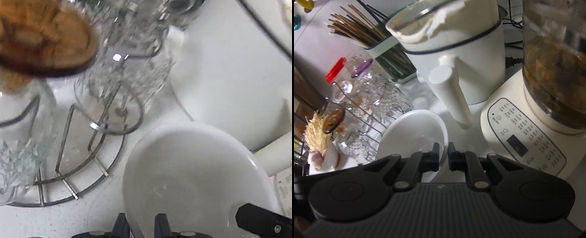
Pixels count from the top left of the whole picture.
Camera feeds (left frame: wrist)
**Question:** Is pixel 141,191 more in the foreground than pixel 35,125?
Options: Yes | No
**Answer:** No

**Question:** So how far away from us is the white bowl seen at 193,174 in this picture?
Options: 42.4 cm | 164.2 cm | 21.5 cm | 83.4 cm
**Answer:** 21.5 cm

**Question:** Can you tell how far the white pot seen at 257,41 is from the camera?
Options: 11.2 cm | 39.3 cm | 21.0 cm
**Answer:** 21.0 cm

**Question:** What is the distance between the camera and pixel 291,18?
Options: 11.1 cm | 29.5 cm | 18.1 cm | 6.8 cm
**Answer:** 18.1 cm

**Question:** Pixel 224,76 and pixel 41,155: which is further from the camera?
Options: pixel 224,76 | pixel 41,155
**Answer:** pixel 224,76

**Question:** For this image, determine the depth of pixel 115,119.
Options: 25.3 cm | 186.8 cm | 95.9 cm | 49.2 cm
**Answer:** 25.3 cm

